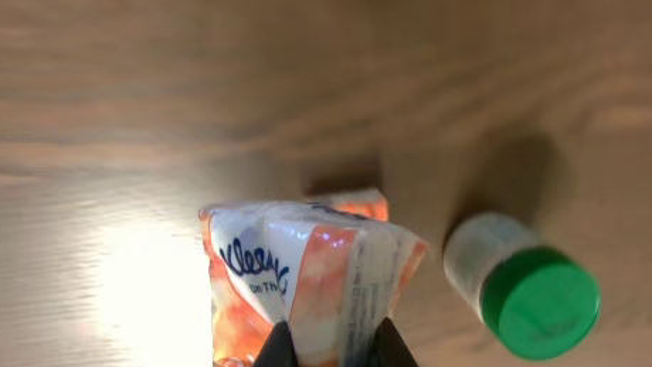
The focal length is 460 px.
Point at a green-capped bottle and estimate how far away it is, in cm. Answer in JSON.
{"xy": [530, 292], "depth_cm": 26.1}
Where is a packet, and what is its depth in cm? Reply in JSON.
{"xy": [312, 264], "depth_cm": 8.1}
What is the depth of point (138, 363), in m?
0.328
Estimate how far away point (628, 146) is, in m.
0.339
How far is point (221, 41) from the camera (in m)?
0.270
